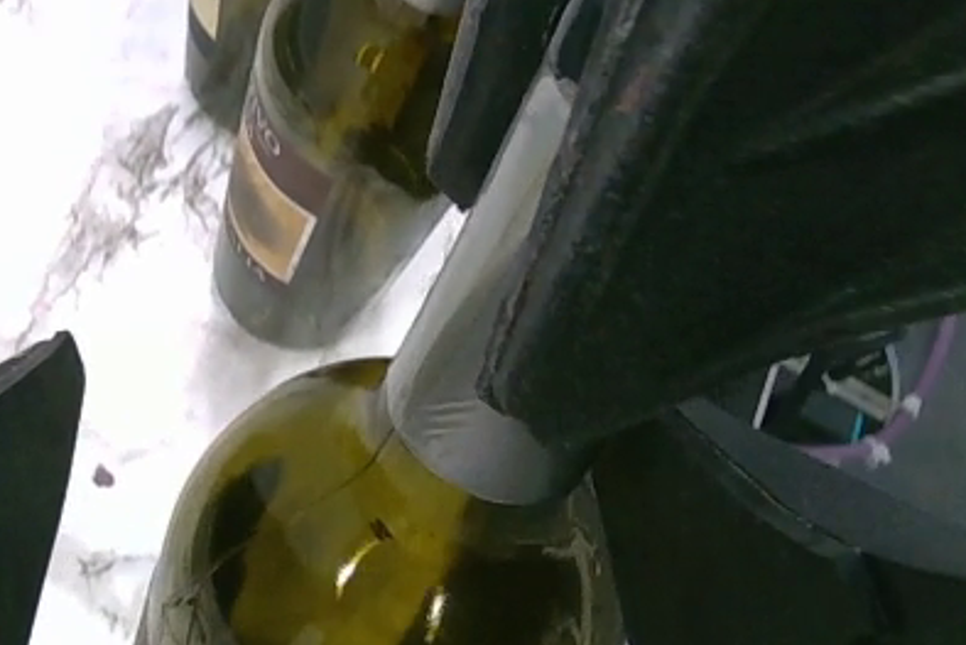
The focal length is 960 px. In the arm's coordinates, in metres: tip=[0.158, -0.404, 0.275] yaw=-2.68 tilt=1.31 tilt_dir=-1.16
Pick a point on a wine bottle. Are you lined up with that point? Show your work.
Wine bottle: at (378, 636)
Where the gripper would land if lowered vertically: (325, 374)
Gap right in the image ≈ 0.005 m
Gap up in the image ≈ -0.039 m
Image right, in the arm's axes = (cos(yaw), sin(yaw)) = (cos(-2.68), sin(-2.68)) = (-0.895, -0.445)
Image up, in the arm's axes = (-sin(yaw), cos(yaw)) = (0.445, -0.895)
Move = gap right × image right + gap up × image up = 0.005 × (-0.895, -0.445) + (-0.039) × (0.445, -0.895) = (-0.022, 0.033) m
Goal = tip + move = (0.158, -0.404) + (-0.022, 0.033) = (0.136, -0.371) m
Length of the move = √((-0.022)² + 0.033²) = 0.040 m
Lined up (within 0.02 m)? 0.040 ≥ 0.02, so no
